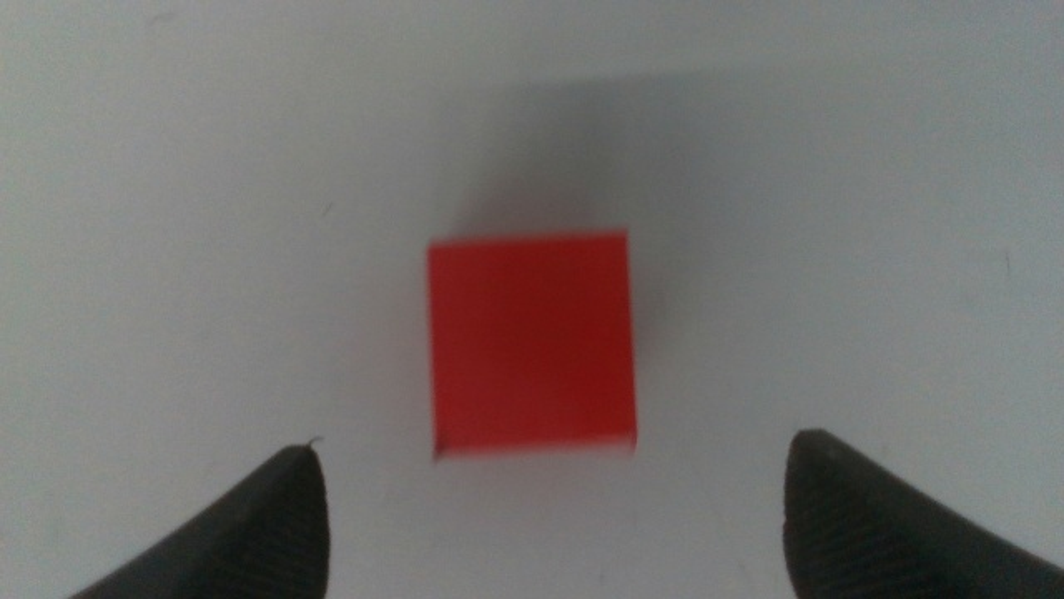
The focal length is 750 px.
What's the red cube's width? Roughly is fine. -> 5 centimetres
